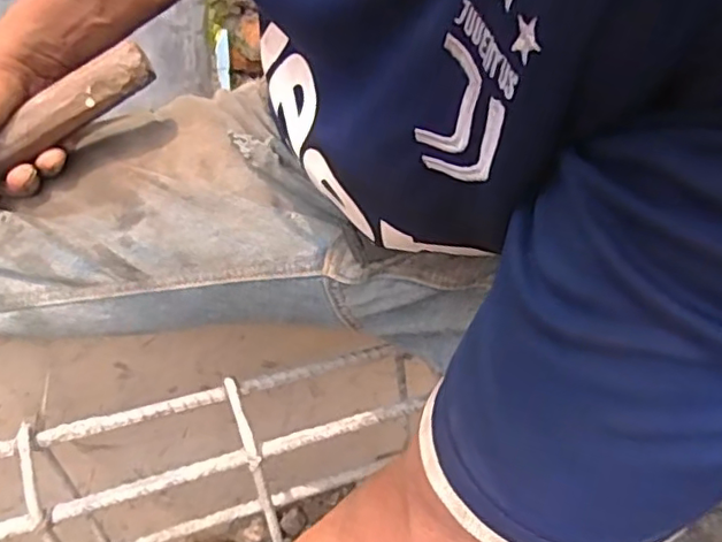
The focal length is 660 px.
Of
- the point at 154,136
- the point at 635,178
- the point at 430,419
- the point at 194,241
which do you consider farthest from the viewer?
the point at 154,136

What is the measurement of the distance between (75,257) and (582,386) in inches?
13.95

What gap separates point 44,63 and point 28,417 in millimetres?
286

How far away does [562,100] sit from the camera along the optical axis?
0.503ft

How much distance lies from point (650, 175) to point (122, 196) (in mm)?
369

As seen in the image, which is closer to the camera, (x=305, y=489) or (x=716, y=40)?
(x=716, y=40)

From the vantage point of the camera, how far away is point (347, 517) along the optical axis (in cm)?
25.4

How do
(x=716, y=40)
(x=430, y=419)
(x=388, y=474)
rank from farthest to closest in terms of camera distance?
(x=388, y=474) → (x=430, y=419) → (x=716, y=40)

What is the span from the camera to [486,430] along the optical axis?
18.7 centimetres

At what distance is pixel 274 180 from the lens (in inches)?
16.96

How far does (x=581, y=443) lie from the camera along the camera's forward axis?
166mm

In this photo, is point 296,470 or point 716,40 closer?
point 716,40

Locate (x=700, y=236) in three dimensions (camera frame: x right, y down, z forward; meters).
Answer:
(0.066, -0.007, 0.134)

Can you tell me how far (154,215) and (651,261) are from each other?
1.125 ft

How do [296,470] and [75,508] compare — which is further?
[296,470]

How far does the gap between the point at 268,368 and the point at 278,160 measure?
0.259 meters

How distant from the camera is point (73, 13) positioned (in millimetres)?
431

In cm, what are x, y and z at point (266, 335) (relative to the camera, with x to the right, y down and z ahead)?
(-8.8, 5.8, 59.9)

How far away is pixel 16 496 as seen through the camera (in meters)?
0.576

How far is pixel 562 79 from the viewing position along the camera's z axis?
15.0 cm

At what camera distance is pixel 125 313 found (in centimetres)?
43.5

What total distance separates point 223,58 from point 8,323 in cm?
96.3

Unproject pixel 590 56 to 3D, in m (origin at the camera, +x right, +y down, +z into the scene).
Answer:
(0.048, -0.045, 0.142)
